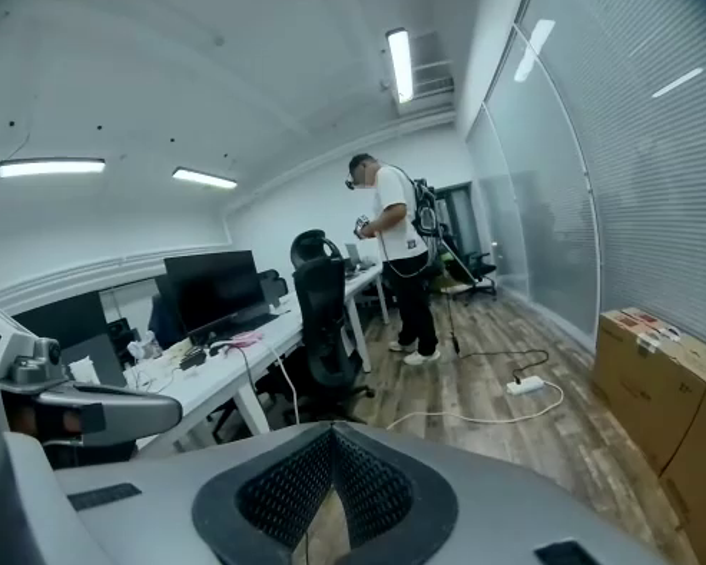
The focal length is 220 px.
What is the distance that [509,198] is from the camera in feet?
7.270

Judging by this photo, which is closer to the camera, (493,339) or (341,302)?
(341,302)

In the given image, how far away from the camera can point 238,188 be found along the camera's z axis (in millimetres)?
4083

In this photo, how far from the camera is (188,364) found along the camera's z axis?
21.83 inches

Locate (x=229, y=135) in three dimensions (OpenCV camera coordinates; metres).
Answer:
(-1.795, -2.295, 2.739)

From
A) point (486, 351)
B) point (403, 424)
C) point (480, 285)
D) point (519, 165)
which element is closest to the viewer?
point (403, 424)

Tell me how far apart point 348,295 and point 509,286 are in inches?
98.61

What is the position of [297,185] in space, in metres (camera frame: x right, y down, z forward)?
(-1.015, -1.841, 3.883)

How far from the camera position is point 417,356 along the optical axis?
1.747 metres

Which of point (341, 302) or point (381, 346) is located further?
point (381, 346)

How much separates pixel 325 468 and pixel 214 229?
4947 millimetres

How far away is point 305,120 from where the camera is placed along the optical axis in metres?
3.127

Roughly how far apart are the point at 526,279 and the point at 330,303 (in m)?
2.379

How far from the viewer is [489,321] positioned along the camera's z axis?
2.113 meters

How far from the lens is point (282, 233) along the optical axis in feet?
13.239

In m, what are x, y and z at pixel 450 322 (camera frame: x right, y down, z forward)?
(1.133, 0.442, 2.381)

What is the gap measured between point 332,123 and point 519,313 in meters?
3.986

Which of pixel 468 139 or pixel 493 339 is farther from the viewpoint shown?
pixel 468 139

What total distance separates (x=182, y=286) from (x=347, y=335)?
2.819 feet

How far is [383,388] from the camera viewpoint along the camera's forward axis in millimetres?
1498

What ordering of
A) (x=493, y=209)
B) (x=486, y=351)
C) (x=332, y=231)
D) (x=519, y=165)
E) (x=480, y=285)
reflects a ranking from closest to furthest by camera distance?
(x=486, y=351)
(x=519, y=165)
(x=493, y=209)
(x=480, y=285)
(x=332, y=231)

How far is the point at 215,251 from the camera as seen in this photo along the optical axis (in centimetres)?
386.2

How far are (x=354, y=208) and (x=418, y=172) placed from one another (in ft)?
4.031
